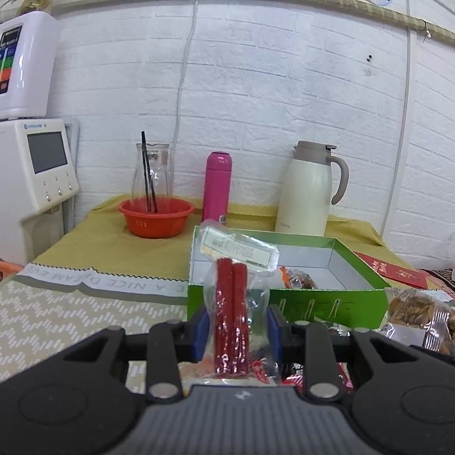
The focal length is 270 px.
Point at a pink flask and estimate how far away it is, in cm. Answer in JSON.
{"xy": [217, 187], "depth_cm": 63.1}
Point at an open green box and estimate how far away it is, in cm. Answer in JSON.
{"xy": [329, 304], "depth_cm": 32.2}
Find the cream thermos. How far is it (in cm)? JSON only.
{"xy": [310, 191], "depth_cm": 62.5}
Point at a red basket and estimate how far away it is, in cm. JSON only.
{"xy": [156, 217], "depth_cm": 54.0}
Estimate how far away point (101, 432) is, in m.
0.040
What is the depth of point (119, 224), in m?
0.618
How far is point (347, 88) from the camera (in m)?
0.646
